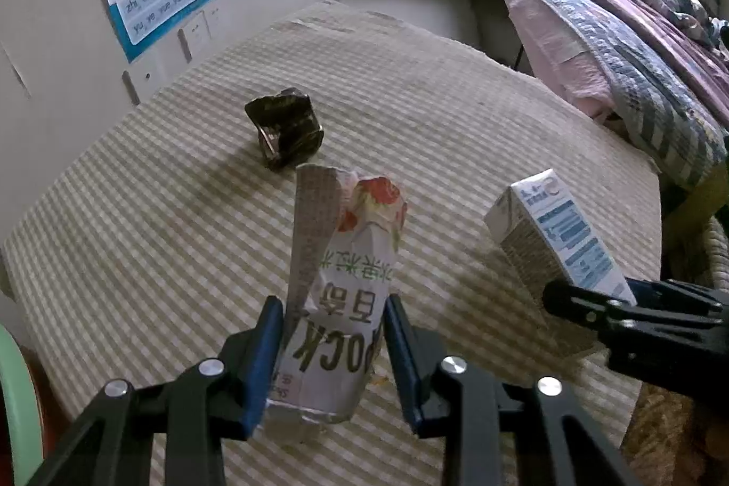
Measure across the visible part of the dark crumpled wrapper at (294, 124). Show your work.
Actual size ~ 4.7 cm
Endpoints: (258, 139), (316, 116)
Size in the image = sqrt((316 - 258)**2 + (139 - 116)**2) = 62 px
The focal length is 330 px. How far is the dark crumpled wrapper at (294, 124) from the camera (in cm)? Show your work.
Depth = focal length * actual size / size in the image = 330 * 4.7 / 62 = 25.0 cm
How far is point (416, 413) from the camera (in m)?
0.07
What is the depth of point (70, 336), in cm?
16.9
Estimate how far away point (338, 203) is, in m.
0.11
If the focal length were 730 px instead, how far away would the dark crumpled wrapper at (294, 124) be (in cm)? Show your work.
Depth = focal length * actual size / size in the image = 730 * 4.7 / 62 = 55.3 cm
